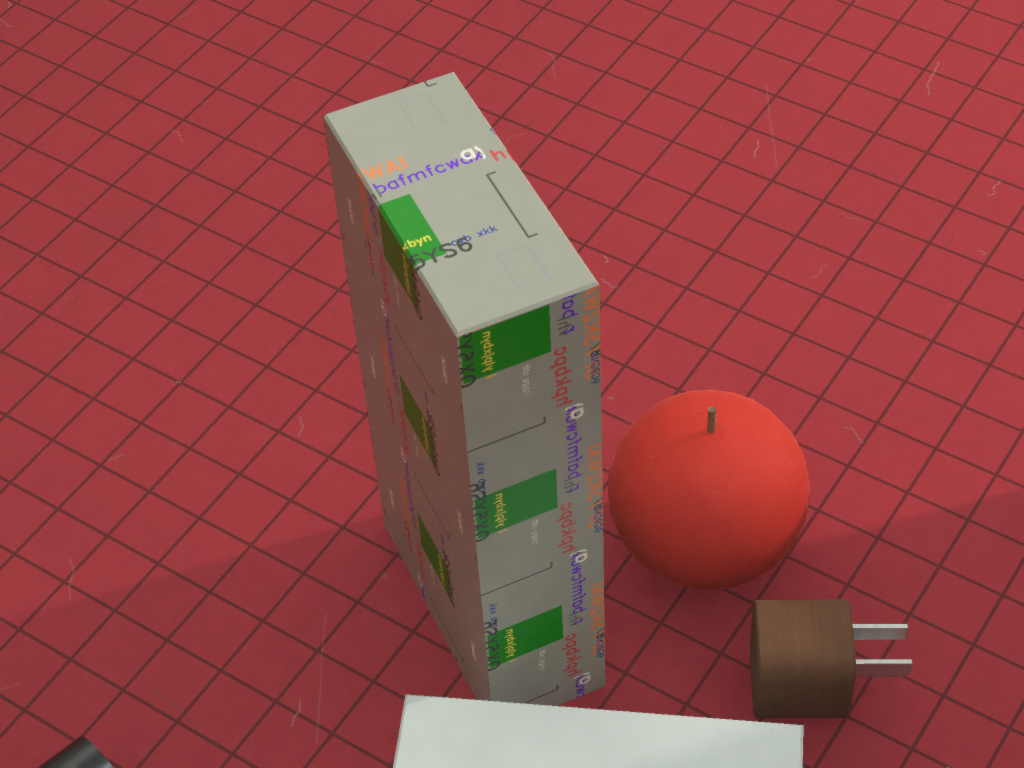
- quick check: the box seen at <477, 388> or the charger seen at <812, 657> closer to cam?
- The box
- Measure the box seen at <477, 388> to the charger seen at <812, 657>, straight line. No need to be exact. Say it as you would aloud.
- Sixteen centimetres
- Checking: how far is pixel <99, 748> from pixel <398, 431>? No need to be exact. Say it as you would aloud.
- Fourteen centimetres
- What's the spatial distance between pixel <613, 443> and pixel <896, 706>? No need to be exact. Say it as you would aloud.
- Fourteen centimetres
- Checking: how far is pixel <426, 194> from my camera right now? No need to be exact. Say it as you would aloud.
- Fifty-two centimetres
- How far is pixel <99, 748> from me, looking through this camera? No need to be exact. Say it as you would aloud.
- Sixty-three centimetres
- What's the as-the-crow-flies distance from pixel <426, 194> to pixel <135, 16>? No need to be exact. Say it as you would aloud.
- Thirty-eight centimetres
